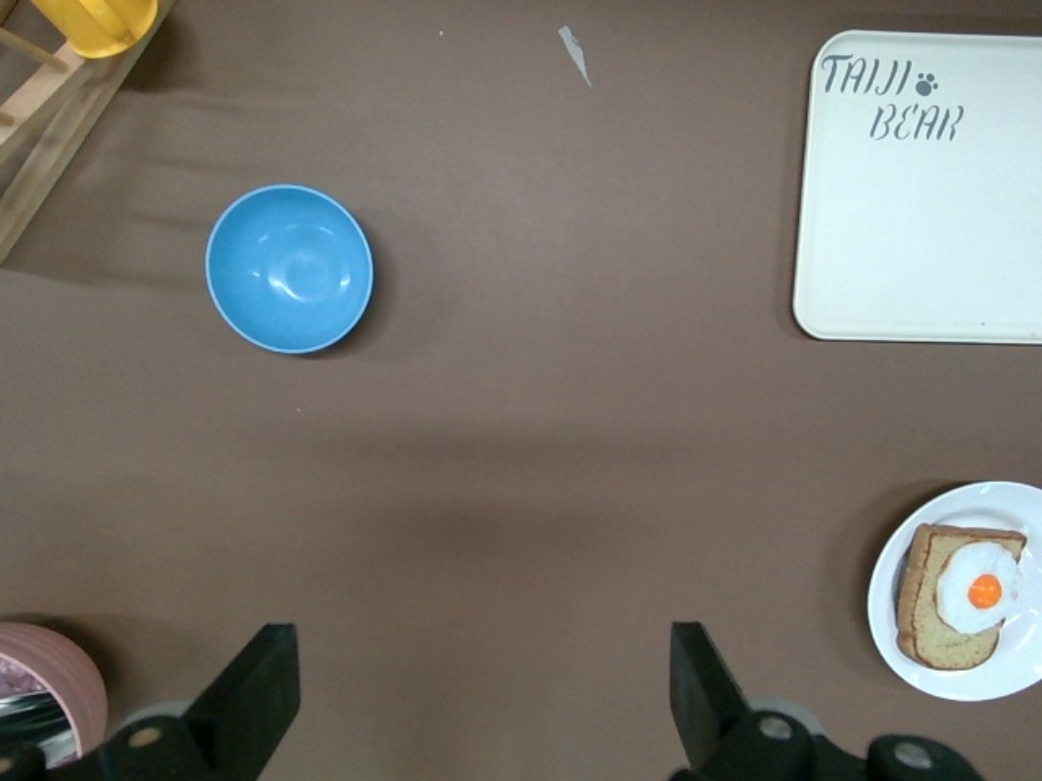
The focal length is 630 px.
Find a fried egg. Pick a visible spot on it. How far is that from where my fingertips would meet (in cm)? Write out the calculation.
Where the fingertips would meet: at (486, 636), depth ≈ 16.4 cm
Fried egg: at (979, 584), depth ≈ 58.0 cm
Forward = object depth - fingertip depth = 58.0 - 16.4 = 41.6 cm
Right of the fingertips ≈ 43.1 cm
Down from the fingertips ≈ 11.1 cm
Straight-line distance = √(forward² + right² + down²) = √(41.6² + 43.1² + 11.1²) = 60.9 cm
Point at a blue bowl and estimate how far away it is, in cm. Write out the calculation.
Location: (287, 253)
Edge pixels: (288, 184), (288, 352)
Size in pixels = 352 - 184 = 168 px
Physical size ≈ 13.5 cm
Distance = focal length × physical size / size in pixels = 630 × 13.5 / 168 = 50.6 cm
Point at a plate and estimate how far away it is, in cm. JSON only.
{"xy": [989, 505], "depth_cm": 58.7}
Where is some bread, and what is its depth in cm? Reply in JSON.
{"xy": [928, 641], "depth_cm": 58.8}
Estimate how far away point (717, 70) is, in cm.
54.5
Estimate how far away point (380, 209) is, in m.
0.552
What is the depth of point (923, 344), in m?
0.585
